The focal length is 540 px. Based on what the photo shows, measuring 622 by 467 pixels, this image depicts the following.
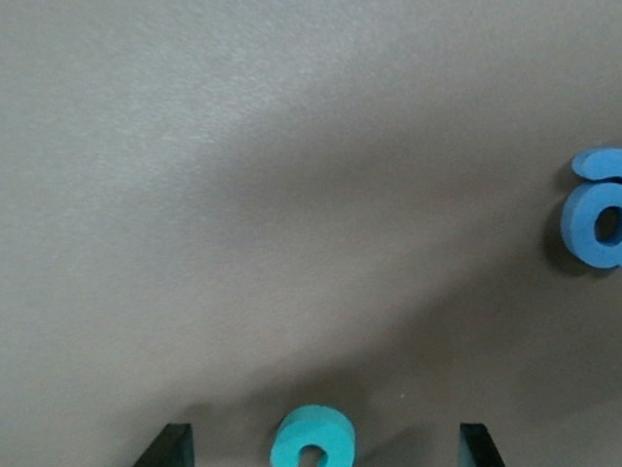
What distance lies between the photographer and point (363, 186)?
14.8 centimetres

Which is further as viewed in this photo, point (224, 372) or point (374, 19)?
point (224, 372)

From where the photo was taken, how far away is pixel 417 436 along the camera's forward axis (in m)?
0.161

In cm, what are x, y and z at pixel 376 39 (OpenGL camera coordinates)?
(1.7, 5.1, -14.1)

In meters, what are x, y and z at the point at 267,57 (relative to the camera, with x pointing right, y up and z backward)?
(-0.011, 0.047, -0.143)

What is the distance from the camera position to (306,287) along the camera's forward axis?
0.155 metres

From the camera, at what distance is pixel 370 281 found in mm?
153

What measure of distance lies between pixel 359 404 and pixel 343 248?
0.049m

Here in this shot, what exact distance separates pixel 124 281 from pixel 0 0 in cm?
7.9

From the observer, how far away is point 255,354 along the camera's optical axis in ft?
0.523

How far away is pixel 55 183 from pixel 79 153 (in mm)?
11

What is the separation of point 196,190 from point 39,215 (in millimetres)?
45

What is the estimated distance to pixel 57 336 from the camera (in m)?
0.162

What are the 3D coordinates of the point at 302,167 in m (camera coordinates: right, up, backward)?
(-0.002, 0.018, -0.148)

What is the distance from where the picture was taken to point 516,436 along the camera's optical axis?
0.159 meters

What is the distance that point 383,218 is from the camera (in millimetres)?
149

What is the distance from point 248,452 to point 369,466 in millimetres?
38

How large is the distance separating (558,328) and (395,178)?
2.62 inches

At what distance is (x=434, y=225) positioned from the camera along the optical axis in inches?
5.86
